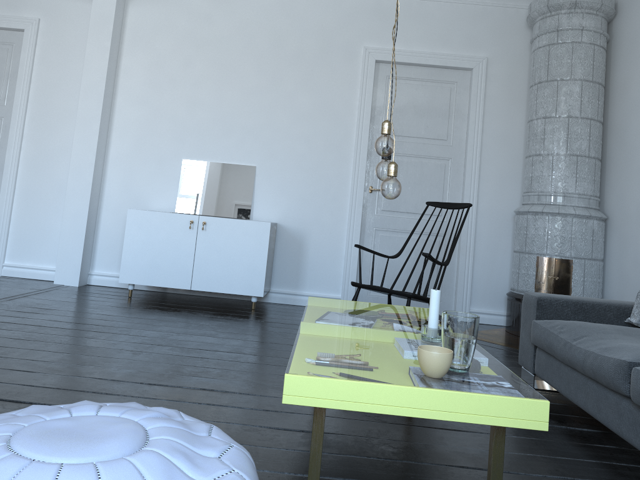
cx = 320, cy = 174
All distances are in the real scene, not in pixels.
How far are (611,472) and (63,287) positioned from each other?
170 inches

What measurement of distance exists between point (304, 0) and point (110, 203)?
105 inches

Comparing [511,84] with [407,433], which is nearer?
[407,433]

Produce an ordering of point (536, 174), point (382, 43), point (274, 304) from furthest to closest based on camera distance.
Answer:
point (382, 43)
point (274, 304)
point (536, 174)

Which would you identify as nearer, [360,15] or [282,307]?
[282,307]

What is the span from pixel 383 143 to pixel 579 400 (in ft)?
4.70

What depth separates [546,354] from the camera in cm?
273

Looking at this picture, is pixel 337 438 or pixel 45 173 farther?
pixel 45 173

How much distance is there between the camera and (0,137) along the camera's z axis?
529cm

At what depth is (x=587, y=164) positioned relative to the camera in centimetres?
448

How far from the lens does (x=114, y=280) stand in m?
5.07

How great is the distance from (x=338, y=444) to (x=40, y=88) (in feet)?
15.4

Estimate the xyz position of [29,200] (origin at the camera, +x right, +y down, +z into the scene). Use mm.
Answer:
(-2729, 250, 5174)

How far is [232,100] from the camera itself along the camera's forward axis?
5.23 meters

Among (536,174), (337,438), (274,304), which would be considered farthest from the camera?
(274,304)

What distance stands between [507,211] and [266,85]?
8.32 ft

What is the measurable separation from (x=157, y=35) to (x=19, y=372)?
3679 millimetres

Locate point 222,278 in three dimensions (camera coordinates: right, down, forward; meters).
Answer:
(-0.80, 0.85, 4.52)

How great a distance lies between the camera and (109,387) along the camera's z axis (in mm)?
2268

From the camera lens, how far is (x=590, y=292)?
4.35 m

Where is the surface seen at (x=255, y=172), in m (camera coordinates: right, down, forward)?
(-0.60, -0.01, 5.16)

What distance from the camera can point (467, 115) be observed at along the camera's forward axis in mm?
5227

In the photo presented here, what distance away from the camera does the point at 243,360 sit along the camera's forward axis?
2906mm
